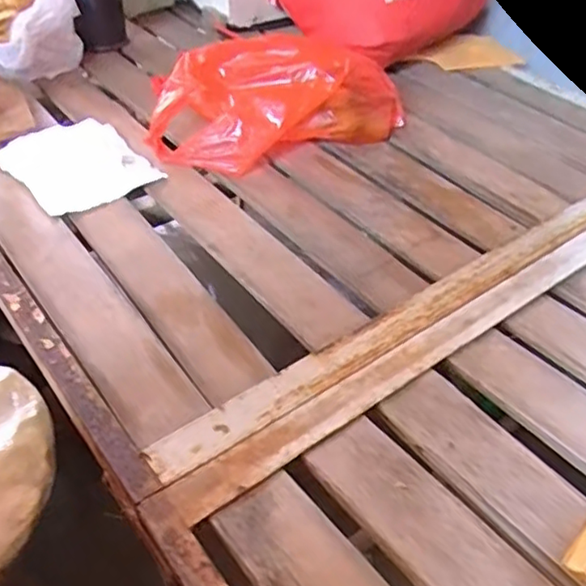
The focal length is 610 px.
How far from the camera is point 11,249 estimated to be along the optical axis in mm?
557

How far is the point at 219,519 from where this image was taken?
38.1 cm

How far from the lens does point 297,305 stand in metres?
0.528

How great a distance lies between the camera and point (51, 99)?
30.87 inches

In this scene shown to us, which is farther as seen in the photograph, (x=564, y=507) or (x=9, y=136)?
(x=9, y=136)

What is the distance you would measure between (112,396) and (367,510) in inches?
7.84

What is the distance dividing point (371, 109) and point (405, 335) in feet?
1.053

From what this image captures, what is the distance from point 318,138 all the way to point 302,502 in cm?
43.7

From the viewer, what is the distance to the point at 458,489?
1.303ft

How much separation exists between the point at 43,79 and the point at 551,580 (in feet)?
2.646

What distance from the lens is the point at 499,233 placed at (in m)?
0.607

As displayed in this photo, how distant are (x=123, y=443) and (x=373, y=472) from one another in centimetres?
16.9

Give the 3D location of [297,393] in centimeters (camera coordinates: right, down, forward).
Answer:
(0.3, 7.5, 45.5)

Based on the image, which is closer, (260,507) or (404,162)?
(260,507)

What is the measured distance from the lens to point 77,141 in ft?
2.213

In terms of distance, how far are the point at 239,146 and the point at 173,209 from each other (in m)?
0.100

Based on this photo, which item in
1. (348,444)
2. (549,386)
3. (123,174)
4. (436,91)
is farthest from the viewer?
(436,91)

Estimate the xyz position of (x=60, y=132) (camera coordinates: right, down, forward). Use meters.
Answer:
(-0.261, -0.180, 0.687)

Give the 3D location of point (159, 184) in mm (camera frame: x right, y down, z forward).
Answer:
(-140, -114, 642)

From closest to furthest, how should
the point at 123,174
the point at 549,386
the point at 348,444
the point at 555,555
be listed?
the point at 555,555 → the point at 348,444 → the point at 549,386 → the point at 123,174

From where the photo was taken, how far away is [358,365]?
477mm

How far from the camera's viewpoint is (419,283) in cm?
55.3
